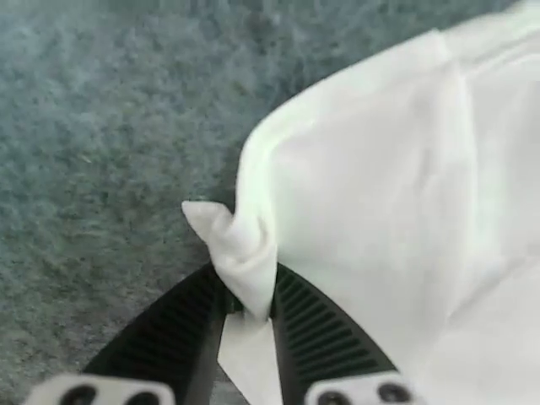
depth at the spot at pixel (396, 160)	9.8 cm
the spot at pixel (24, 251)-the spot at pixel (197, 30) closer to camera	the spot at pixel (197, 30)
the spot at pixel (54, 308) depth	14.1 cm
